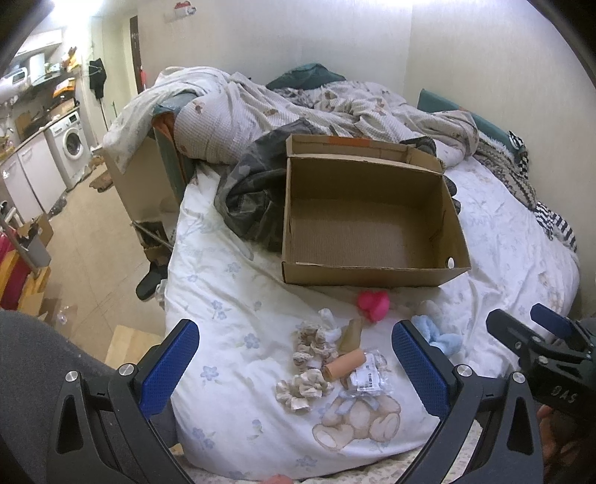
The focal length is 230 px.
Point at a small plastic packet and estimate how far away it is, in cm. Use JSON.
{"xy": [369, 380], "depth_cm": 24.2}
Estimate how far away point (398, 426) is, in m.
0.207
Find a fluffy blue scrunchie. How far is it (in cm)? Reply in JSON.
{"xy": [440, 337], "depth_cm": 26.1}
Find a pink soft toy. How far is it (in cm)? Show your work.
Location: (374, 304)
Endpoints: (372, 323), (373, 291)
Size in pixels = sqrt((373 - 372)**2 + (323 - 291)**2) = 32 px
Actual size ~ 4.5 cm
Distance = focal length * actual size / size in pixels = 230 * 4.5 / 32 = 32.3 cm
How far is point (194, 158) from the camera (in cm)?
55.5
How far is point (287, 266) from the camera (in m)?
0.276
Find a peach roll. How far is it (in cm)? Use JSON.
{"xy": [345, 367], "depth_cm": 24.8}
